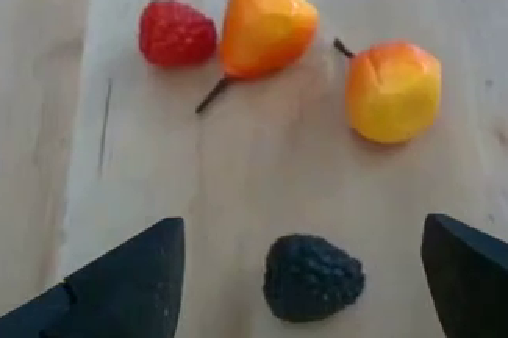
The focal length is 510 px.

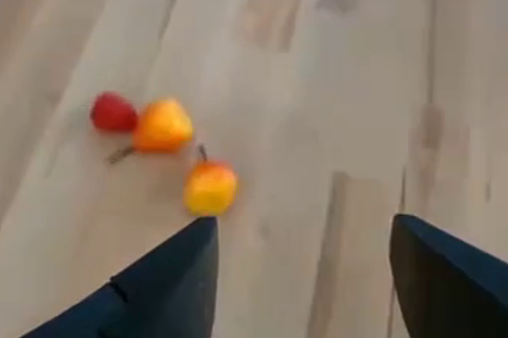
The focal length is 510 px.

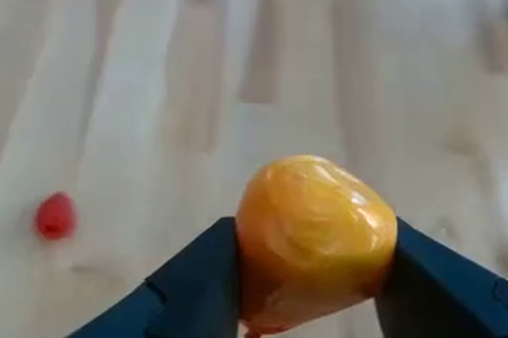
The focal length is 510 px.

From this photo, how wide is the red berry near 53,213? 24 millimeters
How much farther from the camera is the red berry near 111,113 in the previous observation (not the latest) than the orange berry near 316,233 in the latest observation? 216 millimeters
